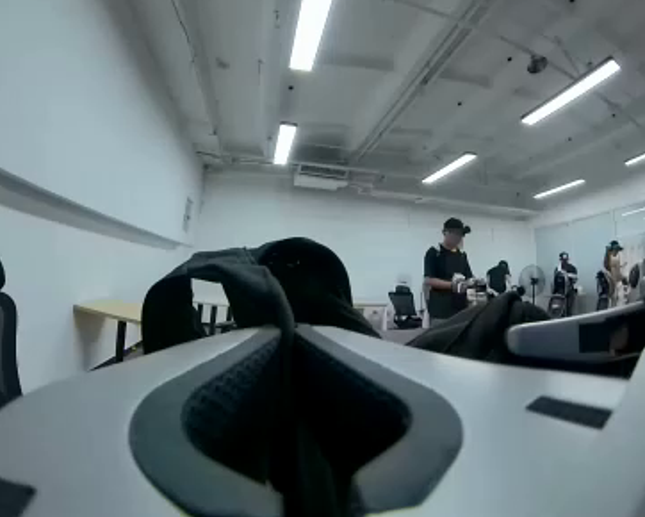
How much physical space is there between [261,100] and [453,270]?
9.649 ft

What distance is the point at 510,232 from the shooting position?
5841 mm

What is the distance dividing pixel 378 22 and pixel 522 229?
20.173ft

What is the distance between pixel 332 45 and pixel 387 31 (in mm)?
566

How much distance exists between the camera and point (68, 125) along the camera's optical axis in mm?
997

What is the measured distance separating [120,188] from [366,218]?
4184 mm

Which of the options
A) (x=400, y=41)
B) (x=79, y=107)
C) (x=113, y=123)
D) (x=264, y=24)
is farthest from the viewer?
(x=400, y=41)

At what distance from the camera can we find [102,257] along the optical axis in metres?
1.864

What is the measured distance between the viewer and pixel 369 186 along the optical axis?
479.8cm

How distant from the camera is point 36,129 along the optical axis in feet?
2.526

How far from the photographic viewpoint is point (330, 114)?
3387mm

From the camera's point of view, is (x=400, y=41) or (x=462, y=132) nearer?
(x=400, y=41)

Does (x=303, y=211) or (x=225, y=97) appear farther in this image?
(x=303, y=211)

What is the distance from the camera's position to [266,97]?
2.793 metres

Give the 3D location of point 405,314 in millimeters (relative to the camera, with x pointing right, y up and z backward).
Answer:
(1415, -980, -4693)

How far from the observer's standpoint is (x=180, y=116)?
2783 mm

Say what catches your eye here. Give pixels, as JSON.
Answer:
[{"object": "black strap", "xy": [284, 448]}]

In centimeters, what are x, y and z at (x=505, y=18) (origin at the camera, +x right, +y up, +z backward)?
(185.8, 209.2, -169.7)
